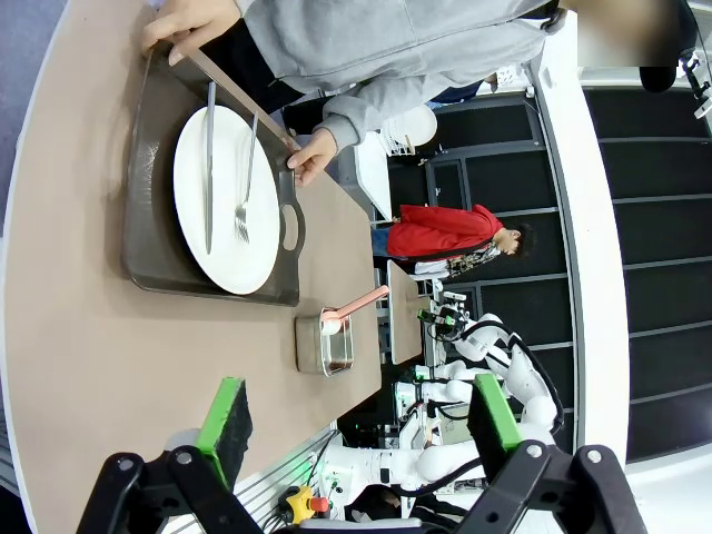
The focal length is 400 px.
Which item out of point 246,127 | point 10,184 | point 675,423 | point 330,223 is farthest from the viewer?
point 675,423

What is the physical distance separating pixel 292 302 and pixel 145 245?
0.317 meters

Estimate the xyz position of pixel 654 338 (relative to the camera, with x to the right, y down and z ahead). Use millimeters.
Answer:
(3235, 708, 3481)

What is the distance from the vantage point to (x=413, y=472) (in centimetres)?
105.2

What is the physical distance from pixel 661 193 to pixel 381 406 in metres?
3.942

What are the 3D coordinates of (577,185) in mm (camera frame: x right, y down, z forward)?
(2435, -959, 3887)

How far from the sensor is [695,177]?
3369mm

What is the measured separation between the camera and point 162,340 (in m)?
0.394

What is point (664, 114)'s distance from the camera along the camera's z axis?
11.615ft

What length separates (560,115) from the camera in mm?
4004

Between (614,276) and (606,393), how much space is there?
1.251m

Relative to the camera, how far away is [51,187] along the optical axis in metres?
0.268

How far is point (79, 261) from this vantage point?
29.6 centimetres

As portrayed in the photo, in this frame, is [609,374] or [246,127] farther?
[609,374]

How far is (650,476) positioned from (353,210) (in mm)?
4361

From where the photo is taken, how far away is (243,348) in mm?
547

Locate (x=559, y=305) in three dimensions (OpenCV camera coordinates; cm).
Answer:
(225.5, 35.6, 407.7)

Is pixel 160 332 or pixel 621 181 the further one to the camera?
pixel 621 181

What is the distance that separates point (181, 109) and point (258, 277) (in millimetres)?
255

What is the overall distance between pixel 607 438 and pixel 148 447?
4641mm

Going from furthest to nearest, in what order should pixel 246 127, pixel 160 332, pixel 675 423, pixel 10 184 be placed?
pixel 675 423, pixel 246 127, pixel 160 332, pixel 10 184

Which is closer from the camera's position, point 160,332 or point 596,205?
point 160,332

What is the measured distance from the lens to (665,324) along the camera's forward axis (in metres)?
3.447
